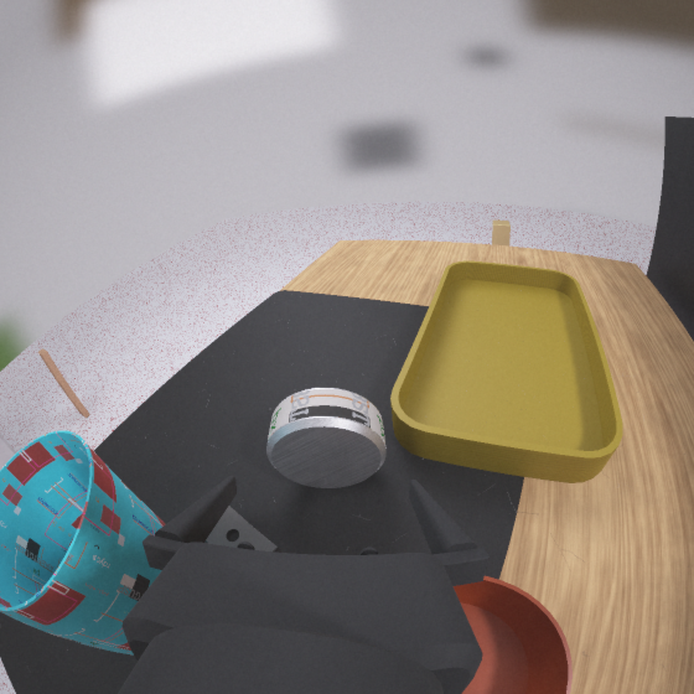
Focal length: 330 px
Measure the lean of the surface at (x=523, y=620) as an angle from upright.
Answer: Around 13 deg
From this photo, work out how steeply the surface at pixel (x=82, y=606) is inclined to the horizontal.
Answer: Around 89 deg
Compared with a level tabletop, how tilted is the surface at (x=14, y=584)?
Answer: Around 89 deg
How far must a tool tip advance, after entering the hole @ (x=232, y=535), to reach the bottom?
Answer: Around 0.6 centimetres
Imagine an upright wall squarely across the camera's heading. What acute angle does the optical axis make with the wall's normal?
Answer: Around 35 deg
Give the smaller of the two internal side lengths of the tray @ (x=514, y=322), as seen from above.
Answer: Around 19.1 centimetres
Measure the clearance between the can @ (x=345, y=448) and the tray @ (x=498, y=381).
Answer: Around 1.6 centimetres
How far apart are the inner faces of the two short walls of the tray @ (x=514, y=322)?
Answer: Around 32.5 centimetres
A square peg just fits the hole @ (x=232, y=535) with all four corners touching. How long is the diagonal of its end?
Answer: Around 1.0 centimetres
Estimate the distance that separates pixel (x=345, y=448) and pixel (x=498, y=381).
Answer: Around 18.1 centimetres
